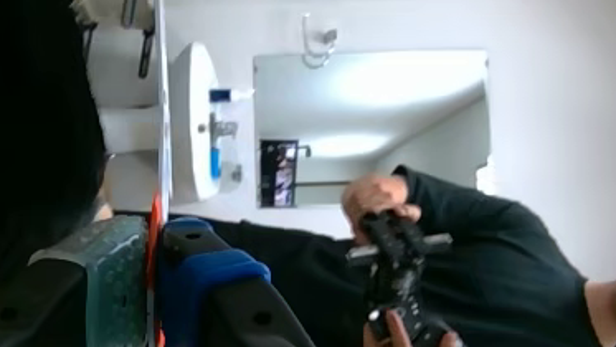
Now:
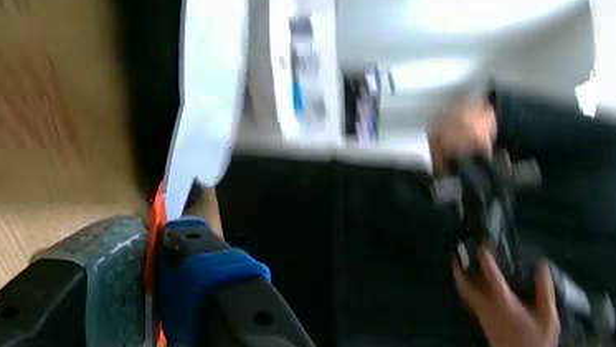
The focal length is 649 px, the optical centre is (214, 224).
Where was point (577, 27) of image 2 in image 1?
[474, 112]
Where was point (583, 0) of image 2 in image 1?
[480, 87]
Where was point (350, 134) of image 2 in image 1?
[267, 200]
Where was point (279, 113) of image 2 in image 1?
[197, 177]
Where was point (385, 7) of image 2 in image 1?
[301, 81]
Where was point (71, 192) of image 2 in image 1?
out of view
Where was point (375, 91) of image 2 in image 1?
[293, 158]
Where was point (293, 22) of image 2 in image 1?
[213, 92]
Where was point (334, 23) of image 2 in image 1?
[252, 97]
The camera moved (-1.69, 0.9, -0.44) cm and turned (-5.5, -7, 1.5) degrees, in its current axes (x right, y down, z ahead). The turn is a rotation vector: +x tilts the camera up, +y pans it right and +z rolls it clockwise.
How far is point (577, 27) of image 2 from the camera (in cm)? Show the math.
Match in image 1: (474, 112)
Lens distortion: small
Corrected for the turn = (474, 112) rotated by (5.5, 7, -1.5) degrees = (574, 29)
Parallax in x = 574 − 577 = -3 px, too small to triangulate
Depth by eye ≈ 227.8 cm
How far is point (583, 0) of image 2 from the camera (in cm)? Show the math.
Match in image 1: (480, 87)
Lens distortion: too large to triangulate
Depth by eye ≈ 223.6 cm
